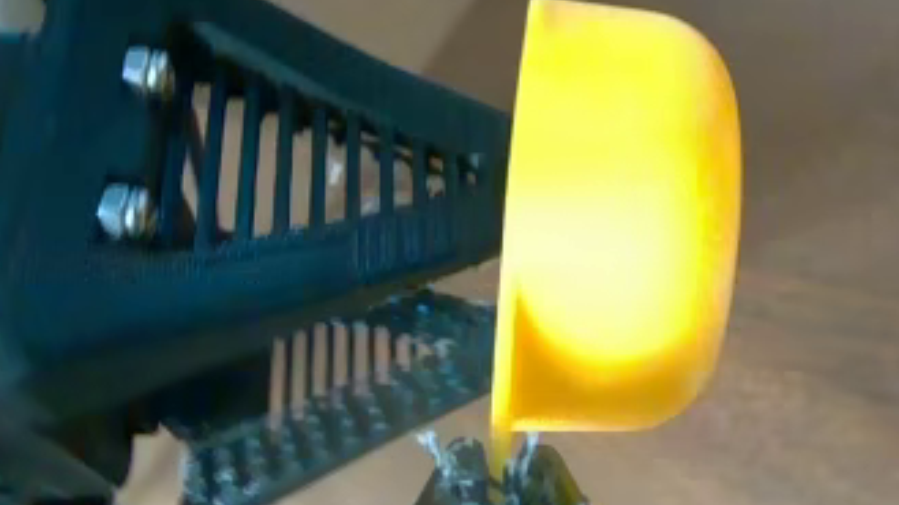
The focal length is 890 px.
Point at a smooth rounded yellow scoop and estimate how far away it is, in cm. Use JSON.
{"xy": [621, 203], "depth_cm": 9.7}
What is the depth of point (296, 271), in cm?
11.0
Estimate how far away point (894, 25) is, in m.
0.407
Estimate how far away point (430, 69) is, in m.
0.904
